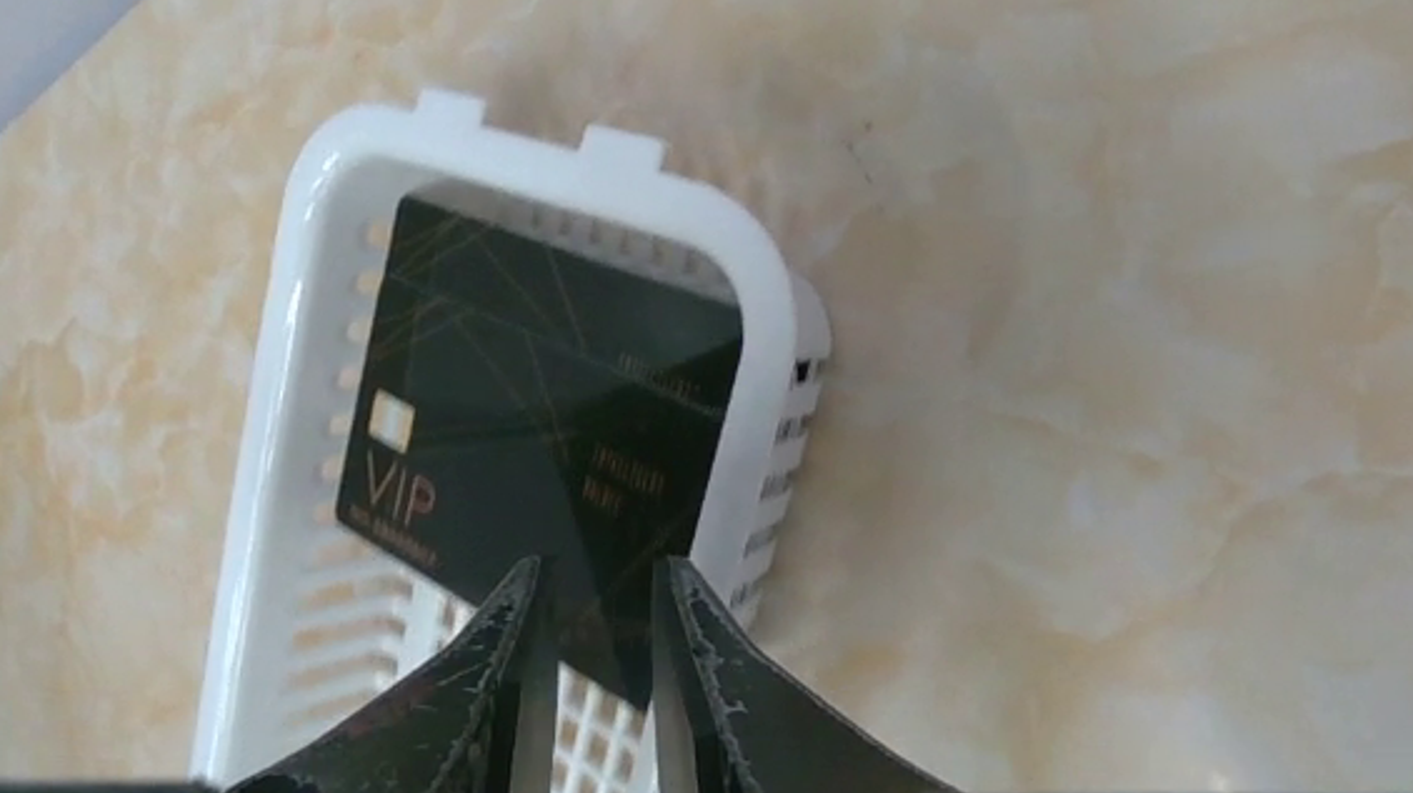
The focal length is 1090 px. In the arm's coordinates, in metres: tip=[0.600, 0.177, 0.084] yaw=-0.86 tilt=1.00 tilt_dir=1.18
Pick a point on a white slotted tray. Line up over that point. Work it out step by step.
White slotted tray: pixel (326, 614)
Where the gripper would land: (767, 543)
Gap right in the picture ≈ -0.094 m
Gap up in the picture ≈ -0.021 m
Picture right, in the arm's axes = (cos(yaw), sin(yaw)) = (cos(-0.86), sin(-0.86)) = (0.652, -0.758)
Picture up, in the arm's axes = (-sin(yaw), cos(yaw)) = (0.758, 0.652)
Move = gap right * picture right + gap up * picture up = -0.094 * (0.652, -0.758) + (-0.021) * (0.758, 0.652) = (-0.077, 0.058) m
Goal = tip + move = (0.600, 0.177) + (-0.077, 0.058) = (0.523, 0.235) m
Length of the move = sqrt((-0.077)^2 + 0.058^2) = 0.096 m
Lined up before moving (within 0.02 m)? 0.096 >= 0.02, so no
